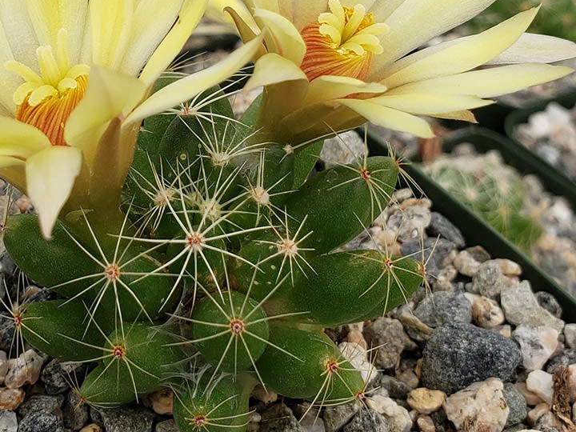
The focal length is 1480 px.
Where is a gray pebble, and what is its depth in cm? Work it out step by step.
Pixel: (467, 357)
Endpoints: (423, 362), (520, 352)
Size in the image = sqrt((520 - 423)^2 + (362 - 352)^2) = 98 px
Actual size ≈ 1.3 cm
Depth = focal length * actual size / size in the image = 1480 * 1.3 / 98 = 19.6 cm
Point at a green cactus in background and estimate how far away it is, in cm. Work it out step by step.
Pixel: (493, 194)
Endpoints: (441, 157), (542, 231)
Size in the image = sqrt((542 - 441)^2 + (231 - 157)^2) = 125 px
Actual size ≈ 2.4 cm
Depth = focal length * actual size / size in the image = 1480 * 2.4 / 125 = 28.4 cm
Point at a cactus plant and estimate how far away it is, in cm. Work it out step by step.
Pixel: (214, 270)
Endpoints: (24, 310), (417, 261)
Size in the image = sqrt((417 - 24)^2 + (310 - 261)^2) = 396 px
Actual size ≈ 4.7 cm
Depth = focal length * actual size / size in the image = 1480 * 4.7 / 396 = 17.6 cm
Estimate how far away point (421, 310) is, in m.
0.20
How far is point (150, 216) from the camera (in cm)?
17.5
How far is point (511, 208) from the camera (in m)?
0.28
